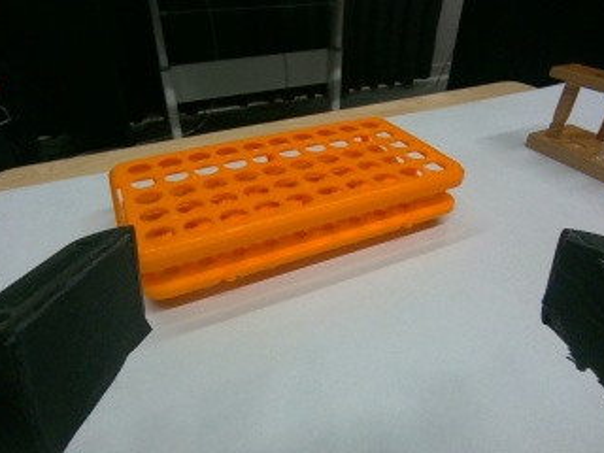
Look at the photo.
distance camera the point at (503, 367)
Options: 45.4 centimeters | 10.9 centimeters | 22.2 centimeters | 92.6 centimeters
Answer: 22.2 centimeters
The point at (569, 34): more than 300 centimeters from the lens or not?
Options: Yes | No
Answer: No
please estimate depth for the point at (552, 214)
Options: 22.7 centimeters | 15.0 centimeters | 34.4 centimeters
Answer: 34.4 centimeters
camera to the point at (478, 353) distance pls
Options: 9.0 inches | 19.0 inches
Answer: 9.0 inches
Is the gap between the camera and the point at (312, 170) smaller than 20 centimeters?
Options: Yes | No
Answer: No
